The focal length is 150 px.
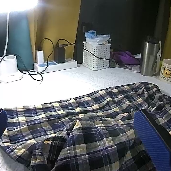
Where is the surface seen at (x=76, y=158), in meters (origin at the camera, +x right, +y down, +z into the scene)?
(-0.010, 0.100, 0.185)

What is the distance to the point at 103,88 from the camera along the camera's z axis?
0.506 meters

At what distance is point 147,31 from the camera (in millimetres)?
866

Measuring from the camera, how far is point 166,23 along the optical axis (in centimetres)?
78.6

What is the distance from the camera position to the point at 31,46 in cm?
53.0

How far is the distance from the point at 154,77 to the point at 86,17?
1.400 ft

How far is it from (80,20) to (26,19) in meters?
0.283

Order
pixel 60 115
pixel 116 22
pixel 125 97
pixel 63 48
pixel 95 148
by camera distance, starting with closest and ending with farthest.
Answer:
pixel 95 148, pixel 60 115, pixel 125 97, pixel 63 48, pixel 116 22

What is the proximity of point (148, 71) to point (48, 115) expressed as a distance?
0.464 metres

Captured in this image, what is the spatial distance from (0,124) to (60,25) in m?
0.561

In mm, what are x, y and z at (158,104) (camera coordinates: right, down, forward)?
(200, 57, 370)

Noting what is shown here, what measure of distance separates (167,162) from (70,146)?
0.153 metres

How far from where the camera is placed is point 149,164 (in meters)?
0.223

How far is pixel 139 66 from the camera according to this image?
63.9 cm

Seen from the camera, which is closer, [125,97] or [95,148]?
[95,148]

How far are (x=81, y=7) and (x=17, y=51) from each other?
0.327m

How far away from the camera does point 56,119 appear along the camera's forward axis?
0.333m

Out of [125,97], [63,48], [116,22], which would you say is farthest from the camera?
[116,22]

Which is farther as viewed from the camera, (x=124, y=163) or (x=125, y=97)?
(x=125, y=97)

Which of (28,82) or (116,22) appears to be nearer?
(28,82)

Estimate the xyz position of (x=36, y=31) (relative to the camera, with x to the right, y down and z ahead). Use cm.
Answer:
(-19.6, -21.4, 53.9)

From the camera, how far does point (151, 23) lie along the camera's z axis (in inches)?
33.48

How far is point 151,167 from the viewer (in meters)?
0.217
